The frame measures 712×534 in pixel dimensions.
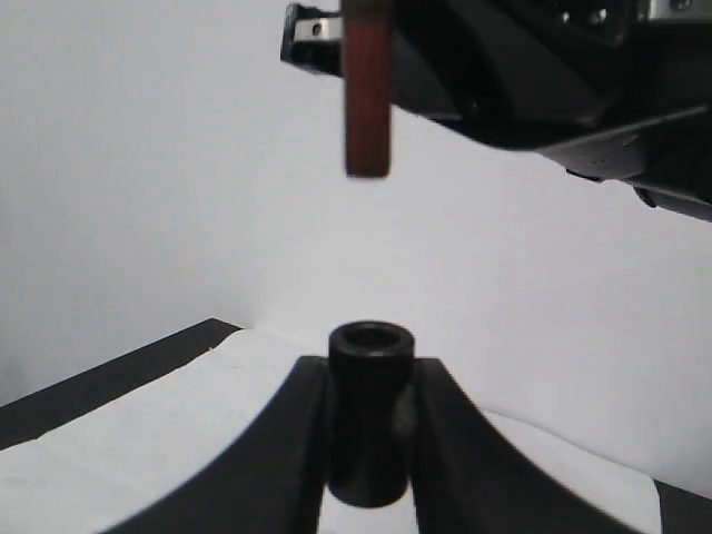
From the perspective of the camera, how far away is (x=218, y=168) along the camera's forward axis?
78.5cm

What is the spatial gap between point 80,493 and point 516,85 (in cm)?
51.8

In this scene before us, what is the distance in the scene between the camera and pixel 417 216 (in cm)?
67.5

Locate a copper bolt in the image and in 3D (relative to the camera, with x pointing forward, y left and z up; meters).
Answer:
[368, 96], at (0.097, -0.002, 0.026)

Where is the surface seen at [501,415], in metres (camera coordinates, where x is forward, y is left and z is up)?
(0.710, -0.186, -0.222)

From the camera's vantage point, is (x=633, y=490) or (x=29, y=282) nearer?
(x=633, y=490)

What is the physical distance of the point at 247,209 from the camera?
78.4 cm

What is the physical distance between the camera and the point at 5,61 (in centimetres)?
92.2

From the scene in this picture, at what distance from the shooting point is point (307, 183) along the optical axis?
2.390 ft

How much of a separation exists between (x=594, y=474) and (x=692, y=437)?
4.54 inches

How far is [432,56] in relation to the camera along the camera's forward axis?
13.1 cm

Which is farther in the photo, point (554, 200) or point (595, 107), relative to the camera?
point (554, 200)

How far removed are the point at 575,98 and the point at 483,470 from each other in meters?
0.088

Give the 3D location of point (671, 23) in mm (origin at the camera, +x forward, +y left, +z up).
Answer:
(127, -72, 50)

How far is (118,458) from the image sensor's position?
21.03 inches

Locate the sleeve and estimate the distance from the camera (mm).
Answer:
(371, 414), 102 mm

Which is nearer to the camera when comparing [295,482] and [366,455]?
[295,482]

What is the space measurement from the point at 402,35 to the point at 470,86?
0.93 inches

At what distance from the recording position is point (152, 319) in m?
0.930
